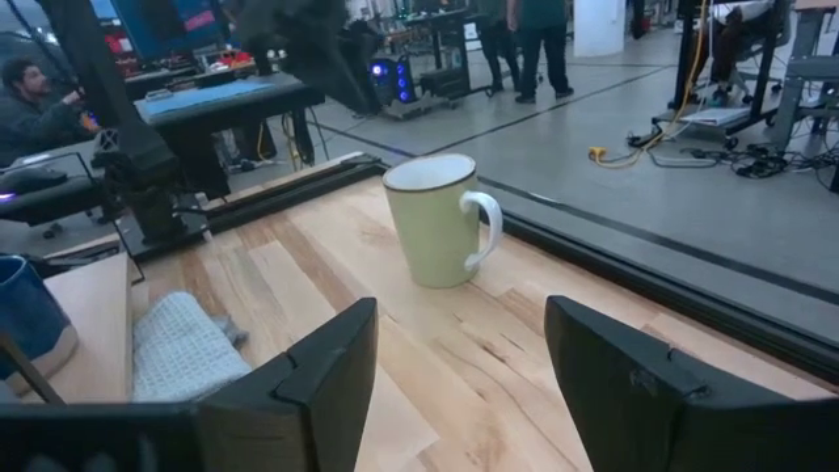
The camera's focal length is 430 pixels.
**A list of the two items meant to run from right to left was accidentally written left to right. Which item heads that mistaken list, the navy mug seen at (36, 325) or the handle seen at (473, 197)?**
the navy mug

**After an up-down flip of the picture, where would the navy mug seen at (36, 325) sit relative to the handle seen at (473, 197): right or left?**
left

